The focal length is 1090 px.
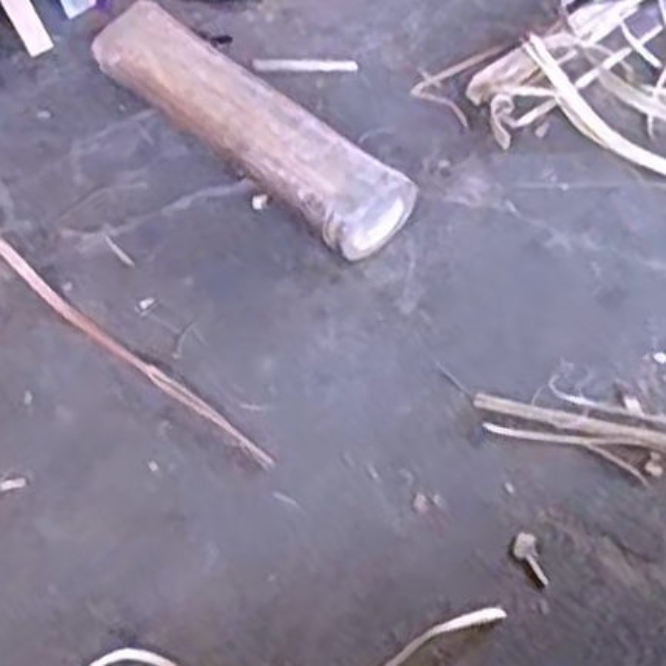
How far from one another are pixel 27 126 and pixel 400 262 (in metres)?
0.34

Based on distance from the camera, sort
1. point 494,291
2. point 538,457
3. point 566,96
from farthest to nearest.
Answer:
point 566,96, point 494,291, point 538,457

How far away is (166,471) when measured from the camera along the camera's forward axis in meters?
0.68

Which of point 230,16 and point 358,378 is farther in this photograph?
point 230,16

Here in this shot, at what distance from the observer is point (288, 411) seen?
0.71 m

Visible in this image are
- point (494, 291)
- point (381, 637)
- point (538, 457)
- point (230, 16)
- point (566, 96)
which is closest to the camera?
point (381, 637)

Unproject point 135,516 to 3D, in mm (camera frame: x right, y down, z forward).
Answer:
(-118, 109, 654)

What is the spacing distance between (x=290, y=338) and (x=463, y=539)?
0.19 m

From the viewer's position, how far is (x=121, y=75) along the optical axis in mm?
899

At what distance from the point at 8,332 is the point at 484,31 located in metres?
0.55

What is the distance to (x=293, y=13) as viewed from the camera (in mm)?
990

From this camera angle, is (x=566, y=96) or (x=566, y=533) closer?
(x=566, y=533)

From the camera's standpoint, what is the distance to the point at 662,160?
0.86m

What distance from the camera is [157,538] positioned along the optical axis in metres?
0.64

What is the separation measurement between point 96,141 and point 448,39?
0.35m

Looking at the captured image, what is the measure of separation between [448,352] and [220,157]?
0.24 meters

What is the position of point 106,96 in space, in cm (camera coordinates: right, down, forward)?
(-19.2, -19.9, 90.1)

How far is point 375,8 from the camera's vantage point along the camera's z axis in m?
1.00

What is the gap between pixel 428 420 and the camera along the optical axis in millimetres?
701

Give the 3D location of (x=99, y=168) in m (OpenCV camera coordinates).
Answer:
(-0.186, -0.131, 0.855)

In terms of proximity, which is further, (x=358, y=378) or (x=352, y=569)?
(x=358, y=378)

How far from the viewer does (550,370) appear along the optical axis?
2.339 feet

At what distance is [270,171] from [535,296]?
0.21m
